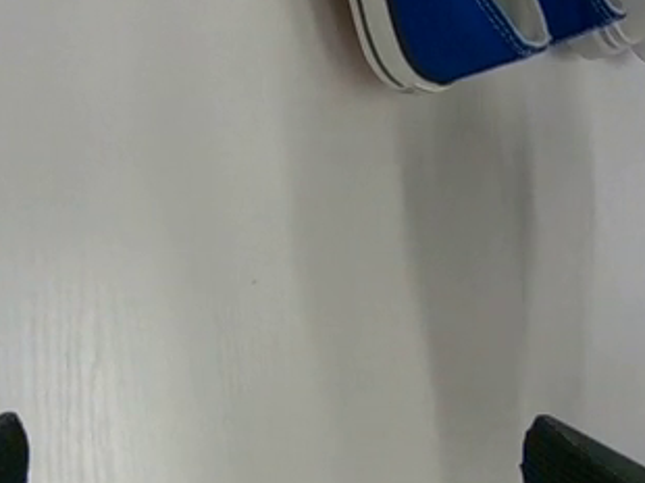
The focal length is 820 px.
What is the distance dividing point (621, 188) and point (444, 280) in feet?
0.733

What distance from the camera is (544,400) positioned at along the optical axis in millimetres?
558

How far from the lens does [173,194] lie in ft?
1.230

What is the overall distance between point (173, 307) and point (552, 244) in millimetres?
308

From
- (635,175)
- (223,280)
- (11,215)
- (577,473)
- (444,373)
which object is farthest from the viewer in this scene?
(635,175)

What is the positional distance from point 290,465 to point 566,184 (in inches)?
12.03

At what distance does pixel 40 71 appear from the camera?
338mm

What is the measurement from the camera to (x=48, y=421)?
1.068ft

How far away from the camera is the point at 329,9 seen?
1.473 feet

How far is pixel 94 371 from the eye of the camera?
0.341 meters

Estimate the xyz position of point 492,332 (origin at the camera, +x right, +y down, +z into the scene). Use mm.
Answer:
(108, 59, 525)

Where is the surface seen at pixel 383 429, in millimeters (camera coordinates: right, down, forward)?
(35, 106, 453)

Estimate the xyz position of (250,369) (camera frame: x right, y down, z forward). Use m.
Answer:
(-0.035, 0.063, 0.396)

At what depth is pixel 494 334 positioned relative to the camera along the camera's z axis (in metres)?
0.526

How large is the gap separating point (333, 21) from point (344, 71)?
0.086 ft

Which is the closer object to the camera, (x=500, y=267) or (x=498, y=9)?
(x=498, y=9)

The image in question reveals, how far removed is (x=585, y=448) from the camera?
0.410 ft

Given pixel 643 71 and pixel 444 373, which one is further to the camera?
pixel 643 71

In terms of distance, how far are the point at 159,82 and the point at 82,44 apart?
1.52 inches

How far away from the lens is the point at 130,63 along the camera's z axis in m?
0.365

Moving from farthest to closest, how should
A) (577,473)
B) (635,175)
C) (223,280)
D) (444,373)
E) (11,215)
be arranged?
(635,175) > (444,373) > (223,280) > (11,215) > (577,473)

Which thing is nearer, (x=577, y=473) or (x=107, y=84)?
(x=577, y=473)

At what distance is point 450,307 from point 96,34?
0.847 feet
